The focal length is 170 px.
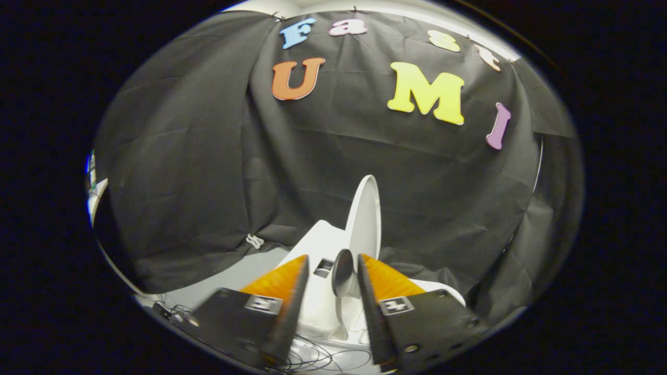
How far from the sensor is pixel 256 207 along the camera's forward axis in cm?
105.0

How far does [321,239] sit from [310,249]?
0.06 m

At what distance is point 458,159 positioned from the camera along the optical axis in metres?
0.70

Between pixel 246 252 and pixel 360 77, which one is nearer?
pixel 360 77

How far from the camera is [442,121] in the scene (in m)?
0.65

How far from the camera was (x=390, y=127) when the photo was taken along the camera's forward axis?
754 millimetres

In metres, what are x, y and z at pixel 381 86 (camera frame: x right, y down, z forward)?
(0.215, -0.595, 0.666)

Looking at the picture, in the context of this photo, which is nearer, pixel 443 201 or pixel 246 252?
pixel 443 201

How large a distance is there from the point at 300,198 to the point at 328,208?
19.5 cm

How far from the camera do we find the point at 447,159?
723 mm

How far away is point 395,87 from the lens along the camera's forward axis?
646mm

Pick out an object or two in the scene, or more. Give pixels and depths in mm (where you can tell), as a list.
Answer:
- black cloth [208, 171]: 735 mm
- toilet [320, 302]
- lid [365, 219]

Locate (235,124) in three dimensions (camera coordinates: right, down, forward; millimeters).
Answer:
(-603, -439, 780)

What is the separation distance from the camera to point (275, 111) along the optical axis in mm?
855

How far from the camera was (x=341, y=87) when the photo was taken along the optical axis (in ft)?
2.38

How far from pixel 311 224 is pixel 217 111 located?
40.80 inches

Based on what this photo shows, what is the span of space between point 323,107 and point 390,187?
614 mm
